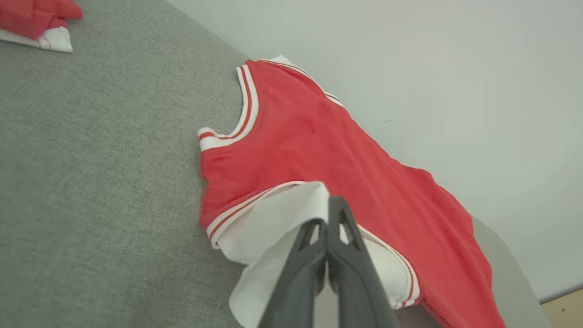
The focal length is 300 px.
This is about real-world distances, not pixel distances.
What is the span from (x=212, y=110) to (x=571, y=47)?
25.47 inches

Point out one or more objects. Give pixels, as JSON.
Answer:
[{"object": "white sleeve", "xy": [275, 226]}]

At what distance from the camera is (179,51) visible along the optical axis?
0.279 metres

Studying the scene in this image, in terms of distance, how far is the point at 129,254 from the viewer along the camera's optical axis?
0.153m

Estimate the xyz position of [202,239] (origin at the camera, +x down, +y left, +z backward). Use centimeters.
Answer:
(4.4, 5.2, -17.8)

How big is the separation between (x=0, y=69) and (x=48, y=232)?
101mm

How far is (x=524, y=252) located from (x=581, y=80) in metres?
0.657

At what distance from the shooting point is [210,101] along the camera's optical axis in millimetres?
258

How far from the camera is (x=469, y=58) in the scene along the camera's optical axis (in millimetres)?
514

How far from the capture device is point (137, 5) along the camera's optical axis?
0.961 ft

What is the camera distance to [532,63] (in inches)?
20.15

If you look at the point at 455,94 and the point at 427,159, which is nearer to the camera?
the point at 455,94

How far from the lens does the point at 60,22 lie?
21.2cm

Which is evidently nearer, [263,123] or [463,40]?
[263,123]

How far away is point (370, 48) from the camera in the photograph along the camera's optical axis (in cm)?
51.5

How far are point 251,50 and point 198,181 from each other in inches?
15.33

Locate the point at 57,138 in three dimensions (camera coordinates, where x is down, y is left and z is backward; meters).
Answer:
(-0.013, 0.123, -0.166)

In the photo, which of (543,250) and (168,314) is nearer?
(168,314)
